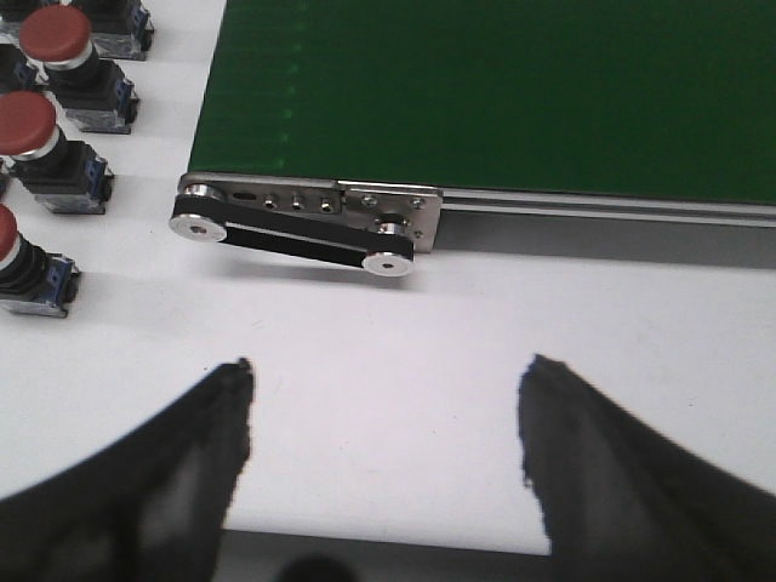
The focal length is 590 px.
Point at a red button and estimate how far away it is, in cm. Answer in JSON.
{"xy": [55, 33], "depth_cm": 32.1}
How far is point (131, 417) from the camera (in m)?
0.316
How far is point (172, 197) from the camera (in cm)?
36.8
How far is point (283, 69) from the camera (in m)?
0.320
